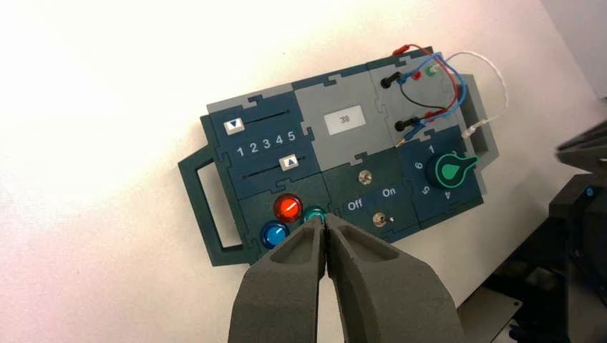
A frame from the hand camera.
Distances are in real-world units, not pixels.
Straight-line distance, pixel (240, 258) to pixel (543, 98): 587 mm.
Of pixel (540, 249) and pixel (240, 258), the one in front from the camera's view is pixel (240, 258).
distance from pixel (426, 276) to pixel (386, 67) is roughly 355 mm
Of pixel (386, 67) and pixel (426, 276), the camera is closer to pixel (426, 276).
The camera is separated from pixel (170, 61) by 413 mm.
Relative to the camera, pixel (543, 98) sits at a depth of 549 mm.
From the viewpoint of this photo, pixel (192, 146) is 412 mm away.
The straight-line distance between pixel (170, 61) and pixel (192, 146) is 119 mm.
